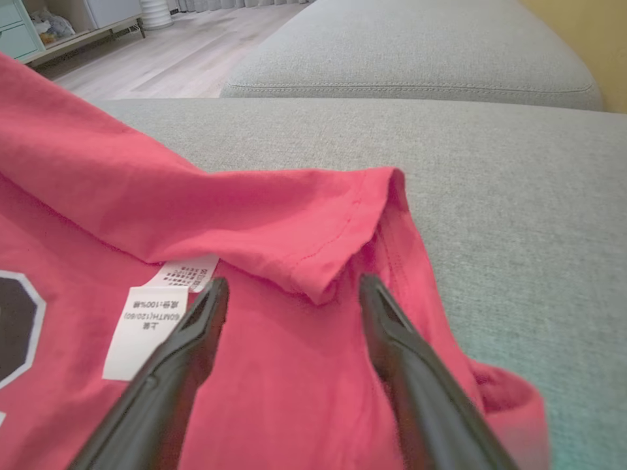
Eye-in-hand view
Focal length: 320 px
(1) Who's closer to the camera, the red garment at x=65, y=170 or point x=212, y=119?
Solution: the red garment at x=65, y=170
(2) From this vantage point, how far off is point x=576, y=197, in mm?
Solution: approximately 173 mm
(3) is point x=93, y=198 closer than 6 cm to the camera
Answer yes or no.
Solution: no
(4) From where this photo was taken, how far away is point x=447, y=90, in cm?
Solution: approximately 43.8 cm
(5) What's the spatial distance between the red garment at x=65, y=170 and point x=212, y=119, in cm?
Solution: approximately 17.2 cm
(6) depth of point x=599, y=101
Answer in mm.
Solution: approximately 434 mm
